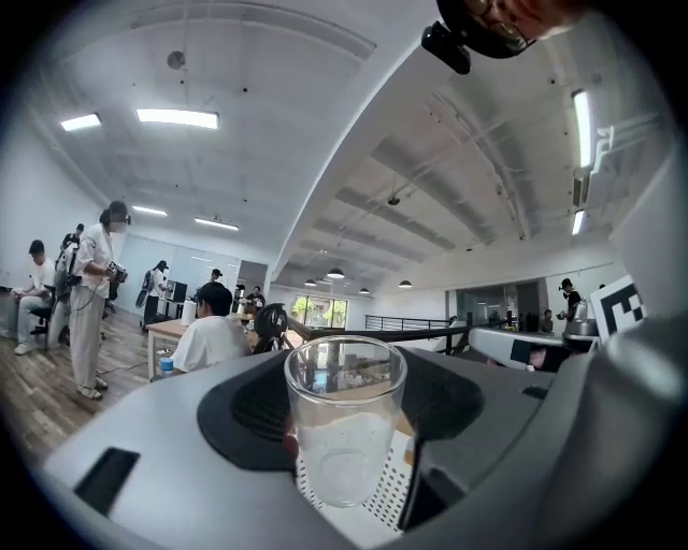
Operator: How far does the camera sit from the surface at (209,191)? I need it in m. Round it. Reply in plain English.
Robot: Roughly 3.3 m.
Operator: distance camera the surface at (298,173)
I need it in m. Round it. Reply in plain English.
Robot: That's 2.9 m.
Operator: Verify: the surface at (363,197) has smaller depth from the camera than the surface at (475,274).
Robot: yes
